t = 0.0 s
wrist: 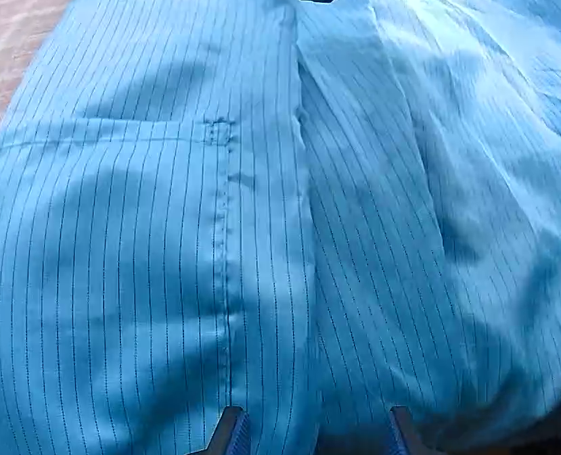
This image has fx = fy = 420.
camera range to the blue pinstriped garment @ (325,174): 157 mm
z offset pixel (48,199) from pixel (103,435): 20 mm
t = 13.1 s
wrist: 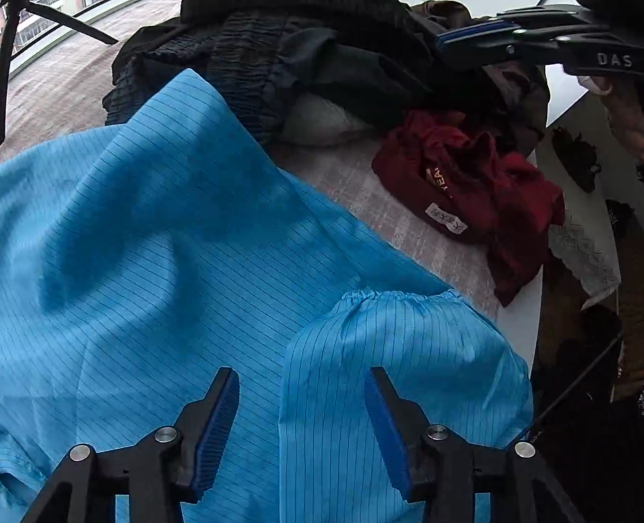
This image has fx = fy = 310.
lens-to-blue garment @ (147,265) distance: 160 mm
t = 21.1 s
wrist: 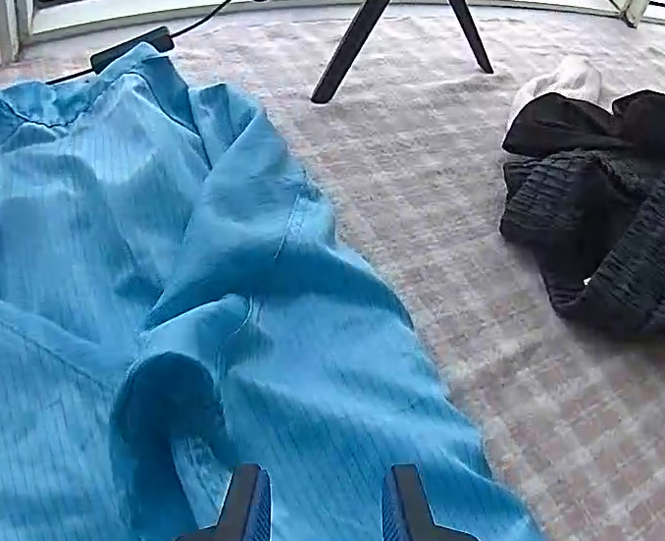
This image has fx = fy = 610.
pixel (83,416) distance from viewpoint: 253 mm
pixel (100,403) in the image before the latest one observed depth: 128 mm
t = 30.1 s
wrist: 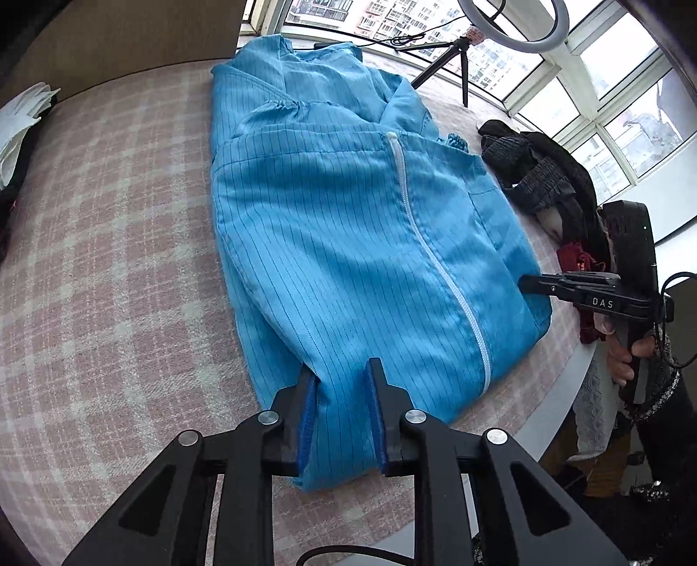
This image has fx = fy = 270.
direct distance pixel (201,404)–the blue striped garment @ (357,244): 128 mm
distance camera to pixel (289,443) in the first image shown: 114 mm
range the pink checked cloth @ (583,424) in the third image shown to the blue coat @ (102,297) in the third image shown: 281 mm
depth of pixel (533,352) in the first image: 142 mm
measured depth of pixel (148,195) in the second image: 156 mm
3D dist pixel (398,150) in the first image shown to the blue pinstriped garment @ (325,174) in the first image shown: 34 mm
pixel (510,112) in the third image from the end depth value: 275 mm
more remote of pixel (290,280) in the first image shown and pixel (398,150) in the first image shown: pixel (398,150) in the first image shown
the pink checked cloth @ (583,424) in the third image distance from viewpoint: 326 mm
